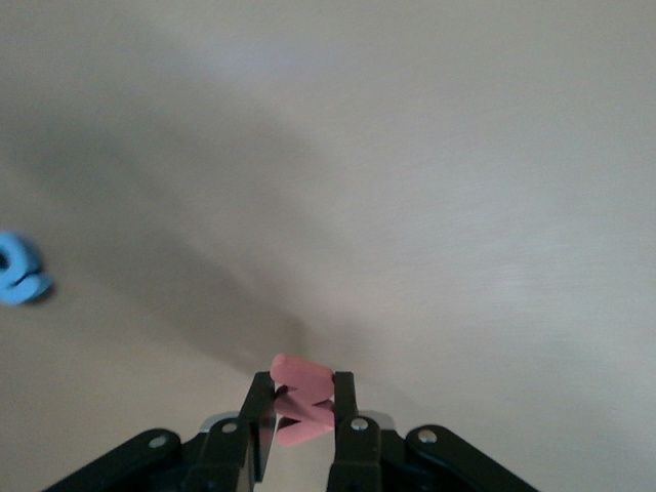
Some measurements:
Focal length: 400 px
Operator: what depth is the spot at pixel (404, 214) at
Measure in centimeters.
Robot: 17.9
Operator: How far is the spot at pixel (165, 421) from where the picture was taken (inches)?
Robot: 7.7
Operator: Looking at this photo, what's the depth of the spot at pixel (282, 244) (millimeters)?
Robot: 182
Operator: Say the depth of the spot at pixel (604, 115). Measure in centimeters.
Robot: 17.2
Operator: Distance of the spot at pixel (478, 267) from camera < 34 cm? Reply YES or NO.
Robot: YES
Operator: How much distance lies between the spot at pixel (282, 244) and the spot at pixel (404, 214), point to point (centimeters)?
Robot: 5.7
